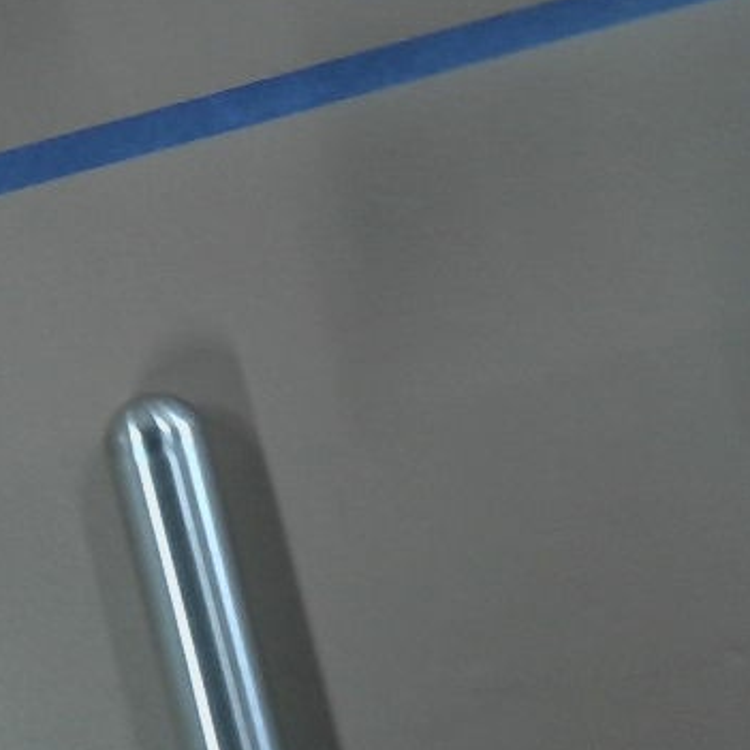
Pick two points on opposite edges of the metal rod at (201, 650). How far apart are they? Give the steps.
Actual size ≈ 2.0 cm
Opposite edges: (168, 659), (251, 639)
Apparent size = √((251 − 168)² + (659 − 639)²) = 85 px
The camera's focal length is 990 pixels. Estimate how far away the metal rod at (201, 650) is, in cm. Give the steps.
Depth = focal length × actual size ÷ apparent size = 990 × 2.0 ÷ 85 = 23.3 cm
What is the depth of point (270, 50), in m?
0.239
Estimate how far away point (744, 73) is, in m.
0.236
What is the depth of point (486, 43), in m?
0.237
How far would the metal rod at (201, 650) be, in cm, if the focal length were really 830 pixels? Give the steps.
Depth = focal length × actual size ÷ apparent size = 830 × 2.0 ÷ 85 = 19.5 cm
